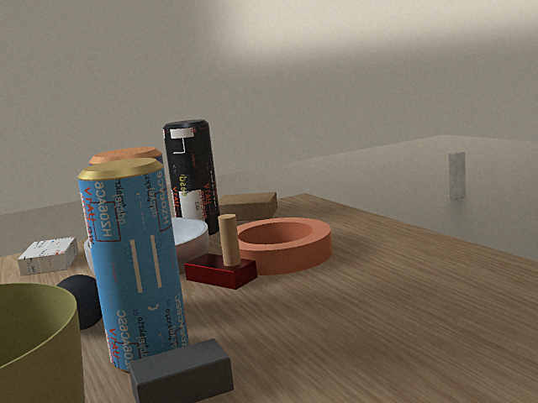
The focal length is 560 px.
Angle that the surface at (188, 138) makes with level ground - 90 deg
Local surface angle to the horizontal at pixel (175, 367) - 0 deg
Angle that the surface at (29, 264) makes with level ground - 90 deg
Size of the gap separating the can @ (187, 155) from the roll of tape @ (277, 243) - 6.4 cm
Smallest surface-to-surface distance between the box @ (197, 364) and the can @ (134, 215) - 1.5 cm
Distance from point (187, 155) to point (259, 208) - 12.5 cm
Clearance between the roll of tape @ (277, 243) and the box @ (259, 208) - 8.7 cm
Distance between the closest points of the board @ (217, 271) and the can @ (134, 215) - 9.2 cm
